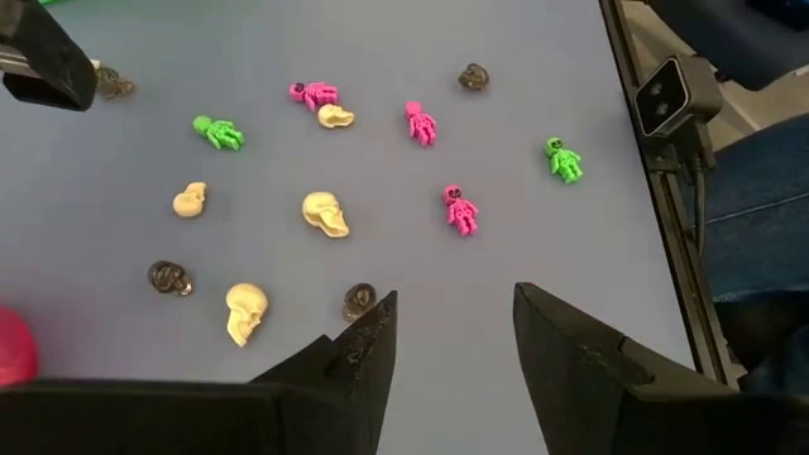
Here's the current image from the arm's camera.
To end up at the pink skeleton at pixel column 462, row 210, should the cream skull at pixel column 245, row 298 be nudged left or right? Right
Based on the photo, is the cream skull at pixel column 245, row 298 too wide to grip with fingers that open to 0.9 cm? Yes
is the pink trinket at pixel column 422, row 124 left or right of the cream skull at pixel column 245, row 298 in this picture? Right
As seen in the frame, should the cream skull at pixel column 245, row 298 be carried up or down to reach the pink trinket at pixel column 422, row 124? Up
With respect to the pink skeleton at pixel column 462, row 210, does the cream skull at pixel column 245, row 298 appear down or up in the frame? Down
